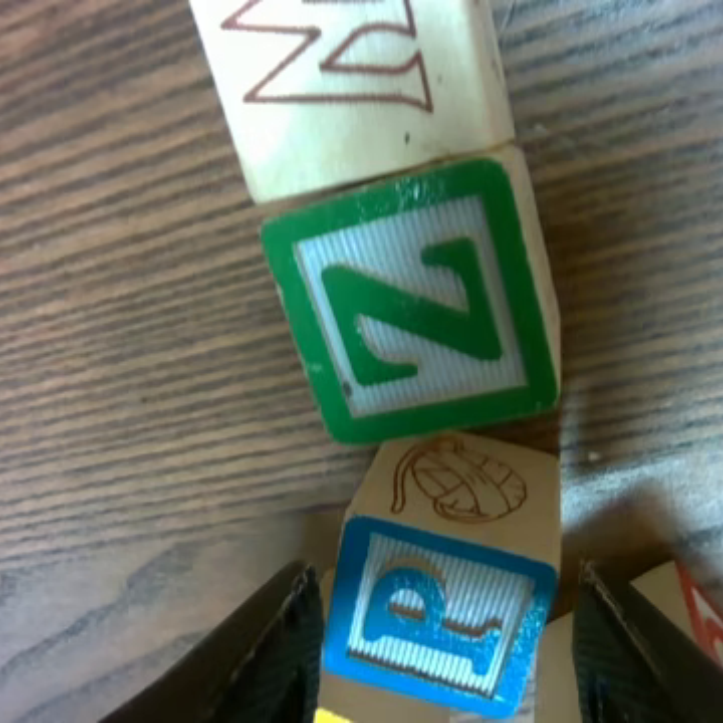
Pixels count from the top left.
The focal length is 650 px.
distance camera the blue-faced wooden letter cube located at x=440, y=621 roughly 3.6 in
